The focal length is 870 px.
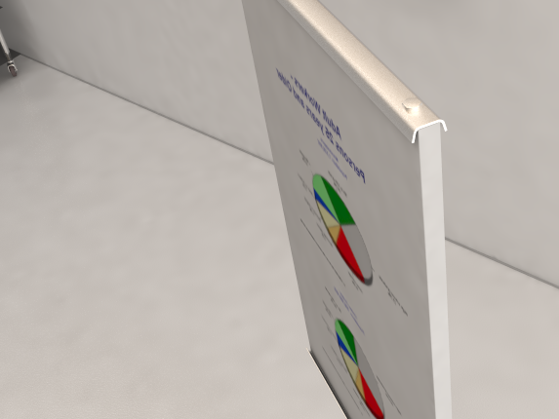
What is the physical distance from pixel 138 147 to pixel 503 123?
7.32 ft

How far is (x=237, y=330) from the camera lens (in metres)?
3.61

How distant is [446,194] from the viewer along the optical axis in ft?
12.0

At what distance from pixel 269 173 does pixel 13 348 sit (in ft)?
4.85

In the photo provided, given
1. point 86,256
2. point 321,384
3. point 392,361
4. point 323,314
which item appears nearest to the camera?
point 392,361

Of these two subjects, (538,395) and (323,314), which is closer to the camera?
(323,314)

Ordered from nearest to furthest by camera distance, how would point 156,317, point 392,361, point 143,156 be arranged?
1. point 392,361
2. point 156,317
3. point 143,156

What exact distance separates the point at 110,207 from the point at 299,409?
1.65 m

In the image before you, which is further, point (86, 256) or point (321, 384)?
point (86, 256)

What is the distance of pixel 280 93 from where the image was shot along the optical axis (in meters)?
1.49

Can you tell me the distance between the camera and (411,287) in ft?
3.84

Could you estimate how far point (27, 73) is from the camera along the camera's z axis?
5.58 meters

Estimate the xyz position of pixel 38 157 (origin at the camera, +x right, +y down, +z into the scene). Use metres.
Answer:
(-1.32, -0.29, 4.82)

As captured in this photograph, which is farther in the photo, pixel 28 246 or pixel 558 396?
pixel 28 246

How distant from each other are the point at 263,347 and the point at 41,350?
95cm

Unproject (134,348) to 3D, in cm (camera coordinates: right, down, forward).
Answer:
(-60, 58, 362)

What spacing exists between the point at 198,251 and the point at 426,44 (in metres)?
1.46

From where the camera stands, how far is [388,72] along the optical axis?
104 cm

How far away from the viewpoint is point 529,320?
11.2ft

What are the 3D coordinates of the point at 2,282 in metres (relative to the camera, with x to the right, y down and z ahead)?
(-1.28, 0.34, 4.07)

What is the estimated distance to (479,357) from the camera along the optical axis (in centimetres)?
330

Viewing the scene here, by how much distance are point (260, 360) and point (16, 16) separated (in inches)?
125

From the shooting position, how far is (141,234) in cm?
418
